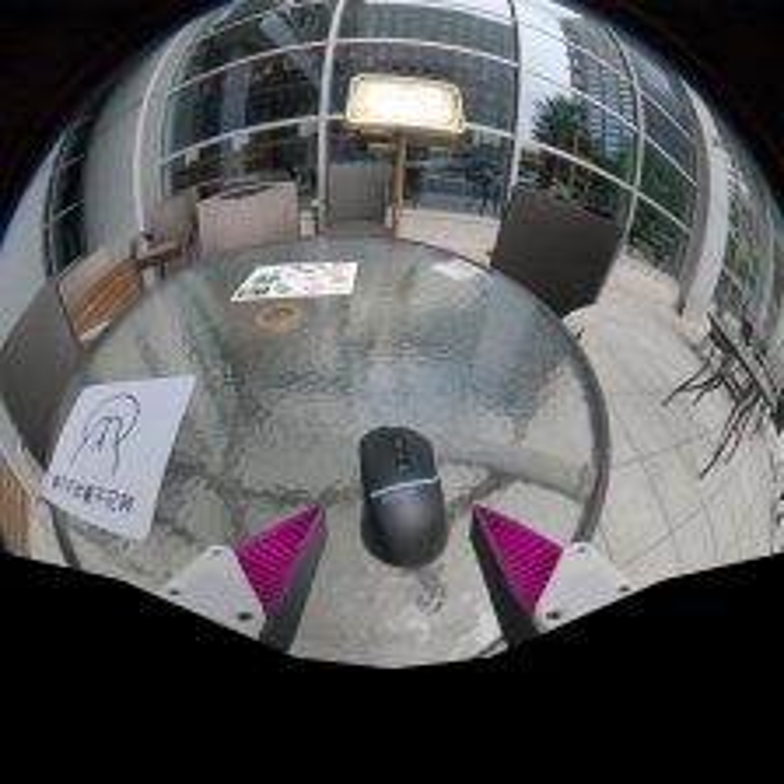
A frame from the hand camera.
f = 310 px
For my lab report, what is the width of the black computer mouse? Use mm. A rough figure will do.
51 mm.
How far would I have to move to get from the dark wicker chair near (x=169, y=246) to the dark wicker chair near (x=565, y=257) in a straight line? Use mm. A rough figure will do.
2800 mm.
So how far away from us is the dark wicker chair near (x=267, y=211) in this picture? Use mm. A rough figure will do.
1148 mm.
